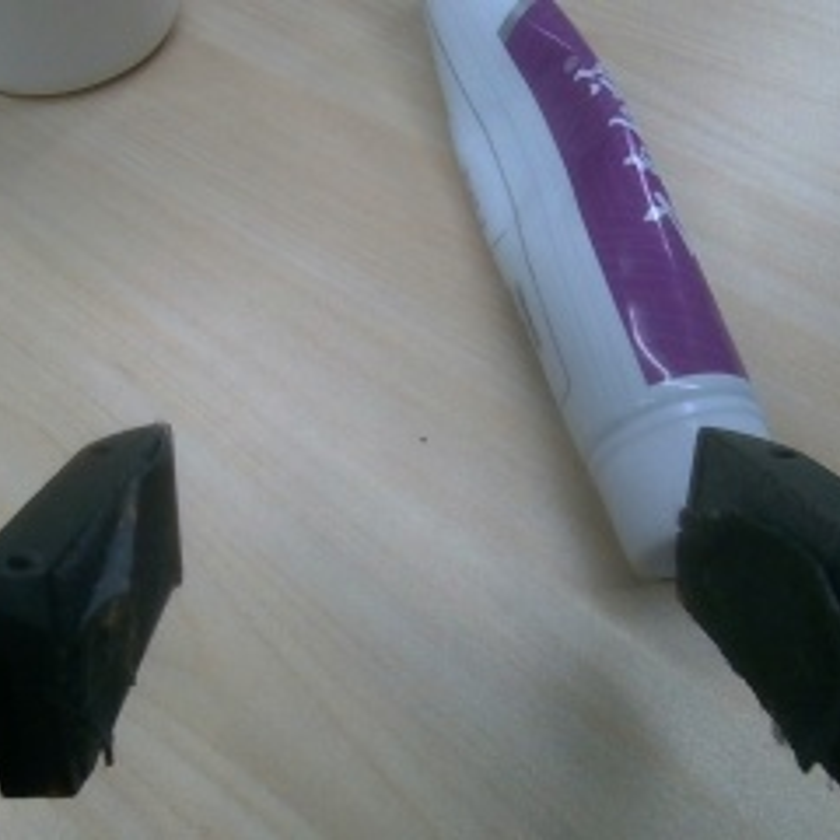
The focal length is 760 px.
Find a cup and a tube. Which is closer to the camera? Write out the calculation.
Cup: at (36, 47), depth: about 20.1 cm
Tube: at (593, 260), depth: about 13.2 cm
Depths: 13.2 < 20.1
Closer: tube
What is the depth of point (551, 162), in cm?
14.9
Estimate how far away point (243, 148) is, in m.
0.199
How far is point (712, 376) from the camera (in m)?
0.116
